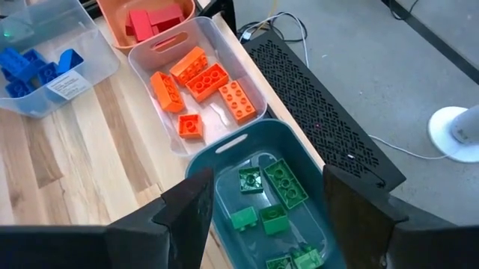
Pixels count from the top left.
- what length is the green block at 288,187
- 65 mm
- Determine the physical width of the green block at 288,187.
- 33 mm
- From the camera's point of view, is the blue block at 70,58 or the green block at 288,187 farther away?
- the blue block
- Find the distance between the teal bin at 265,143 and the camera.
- 356 mm
